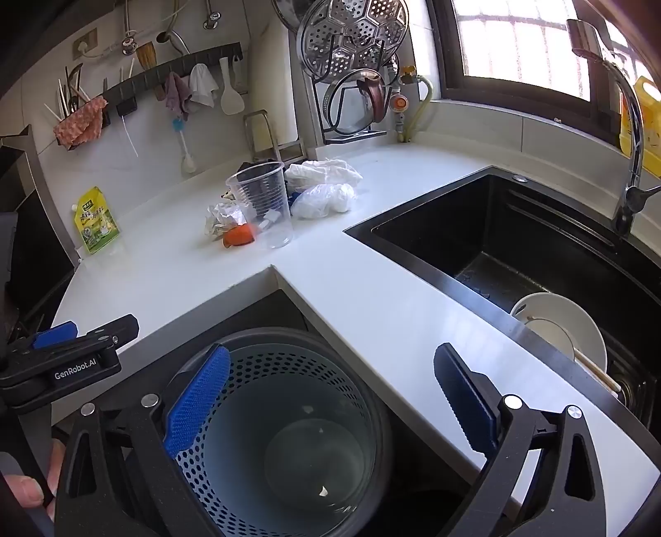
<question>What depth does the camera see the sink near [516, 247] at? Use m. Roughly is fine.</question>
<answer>approx. 0.44m</answer>
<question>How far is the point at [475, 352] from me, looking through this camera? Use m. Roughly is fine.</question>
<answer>approx. 0.16m</answer>
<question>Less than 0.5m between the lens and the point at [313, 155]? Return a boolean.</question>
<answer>false</answer>
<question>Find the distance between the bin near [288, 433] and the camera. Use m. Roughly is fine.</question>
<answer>approx. 0.41m</answer>
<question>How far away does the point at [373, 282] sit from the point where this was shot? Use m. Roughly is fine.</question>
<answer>approx. 0.23m</answer>
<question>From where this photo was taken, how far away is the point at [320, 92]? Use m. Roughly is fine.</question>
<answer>approx. 0.49m</answer>
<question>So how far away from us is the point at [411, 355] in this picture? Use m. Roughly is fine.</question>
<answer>approx. 0.17m</answer>
